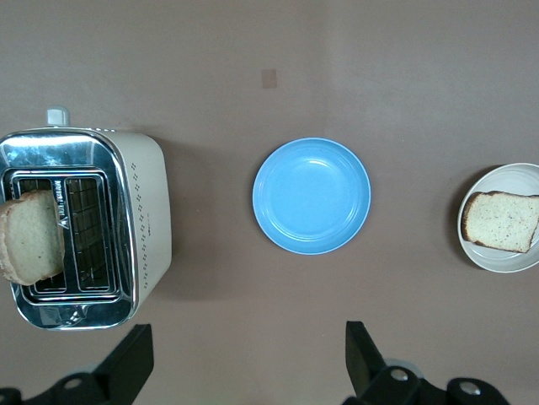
> If a tool sits on the right side of the toaster in the camera's view and pushes it sideways, will the toaster move away from the gripper?
Yes
> From the wrist camera's view, if the gripper slides left, is it moving toward or away from the toaster?
Toward
